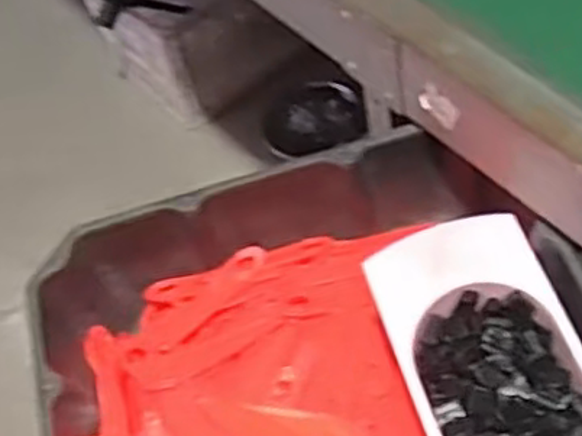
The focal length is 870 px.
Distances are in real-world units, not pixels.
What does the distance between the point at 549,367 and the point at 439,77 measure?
0.830 feet

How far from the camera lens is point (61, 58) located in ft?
5.47

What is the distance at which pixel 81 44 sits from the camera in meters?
1.70

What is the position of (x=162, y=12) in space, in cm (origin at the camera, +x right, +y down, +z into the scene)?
(-21.0, -34.8, 153.2)

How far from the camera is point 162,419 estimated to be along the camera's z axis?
707 millimetres

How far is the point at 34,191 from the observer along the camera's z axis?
1.50 m

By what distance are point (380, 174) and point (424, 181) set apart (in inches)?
1.83

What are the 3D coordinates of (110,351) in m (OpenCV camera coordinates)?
(-0.152, 0.116, 0.797)

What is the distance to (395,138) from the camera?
78.1 cm

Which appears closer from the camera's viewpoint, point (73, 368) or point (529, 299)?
point (529, 299)

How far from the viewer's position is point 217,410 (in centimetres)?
71.8

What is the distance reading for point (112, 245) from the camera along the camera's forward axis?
81.3cm

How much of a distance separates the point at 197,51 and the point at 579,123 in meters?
1.03

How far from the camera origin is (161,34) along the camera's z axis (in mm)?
1508

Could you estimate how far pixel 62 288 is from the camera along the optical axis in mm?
781

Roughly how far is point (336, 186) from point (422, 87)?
0.12m

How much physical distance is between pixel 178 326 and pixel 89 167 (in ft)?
2.56

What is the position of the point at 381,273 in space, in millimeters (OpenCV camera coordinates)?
(76, 46, 722)

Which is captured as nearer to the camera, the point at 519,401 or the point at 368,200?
the point at 519,401

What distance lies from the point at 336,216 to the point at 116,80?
3.079ft
